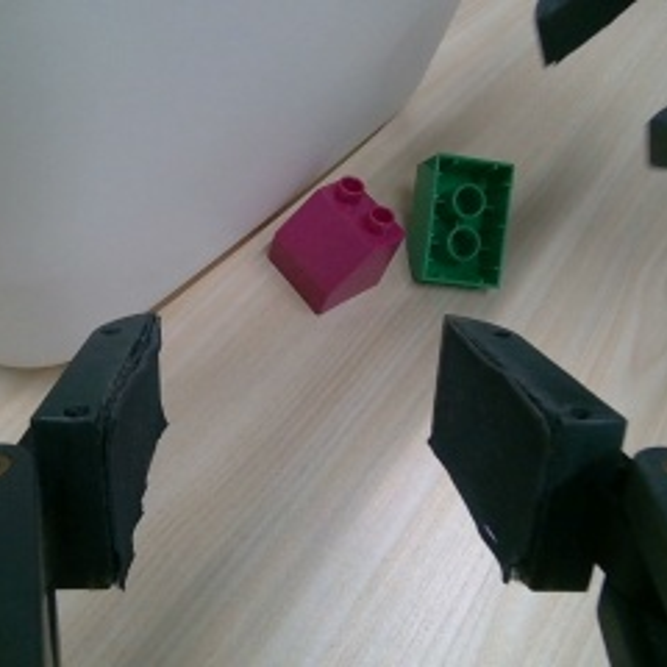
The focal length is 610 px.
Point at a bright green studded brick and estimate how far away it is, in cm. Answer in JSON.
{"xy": [457, 229], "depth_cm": 23.0}
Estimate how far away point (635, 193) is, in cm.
29.2
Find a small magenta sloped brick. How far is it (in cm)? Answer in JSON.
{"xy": [334, 245], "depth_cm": 20.9}
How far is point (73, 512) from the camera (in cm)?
7.6
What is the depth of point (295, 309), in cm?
21.9
